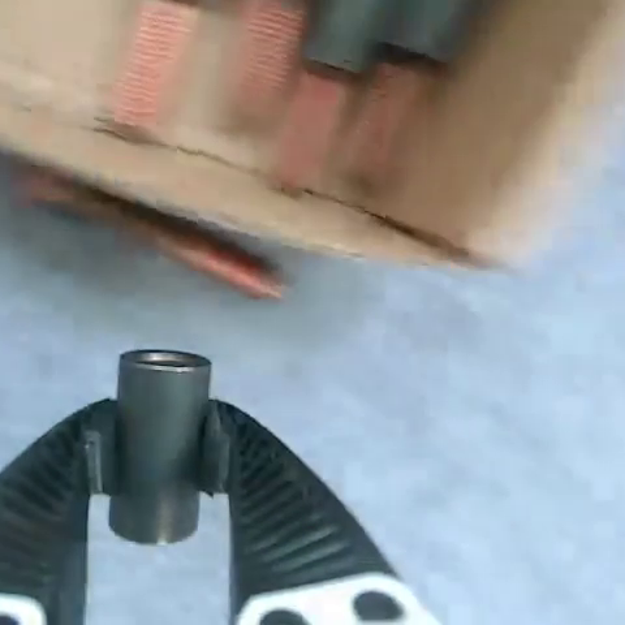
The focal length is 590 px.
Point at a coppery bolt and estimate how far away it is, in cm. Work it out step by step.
Location: (207, 261)
Edge pixels: (19, 169), (282, 285)
Apparent span = √((282 - 19)² + (285 - 169)²) = 287 px
Real span ≈ 8.0 cm
Distance = focal length · real span / apparent span = 590 · 8.0 / 287 = 16.4 cm
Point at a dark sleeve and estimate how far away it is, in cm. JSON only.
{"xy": [163, 391], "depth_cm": 11.2}
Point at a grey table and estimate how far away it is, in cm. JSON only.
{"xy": [453, 430], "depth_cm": 17.2}
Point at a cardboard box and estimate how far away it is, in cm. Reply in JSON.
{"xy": [63, 99], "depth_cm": 15.7}
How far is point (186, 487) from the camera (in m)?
0.117
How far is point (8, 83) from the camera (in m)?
0.157
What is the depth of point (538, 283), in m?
0.160
